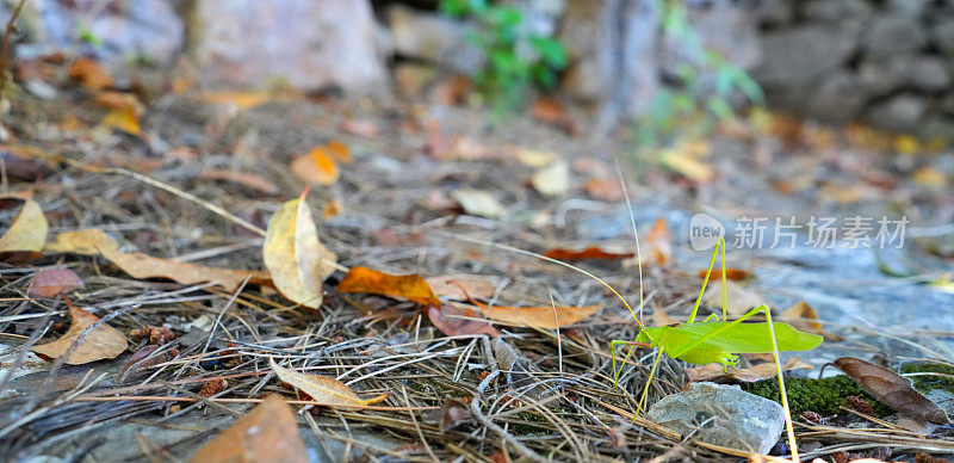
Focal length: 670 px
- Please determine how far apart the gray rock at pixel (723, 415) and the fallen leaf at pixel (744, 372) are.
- 2.6 cm.
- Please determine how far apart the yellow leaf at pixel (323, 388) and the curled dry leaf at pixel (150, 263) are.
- 7.4 cm.
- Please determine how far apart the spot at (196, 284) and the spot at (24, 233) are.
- 4.6 cm.
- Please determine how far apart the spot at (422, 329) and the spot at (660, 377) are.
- 6.1 cm.
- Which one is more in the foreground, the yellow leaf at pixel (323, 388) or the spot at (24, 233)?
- The yellow leaf at pixel (323, 388).
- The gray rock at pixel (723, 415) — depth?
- 13.8 cm.
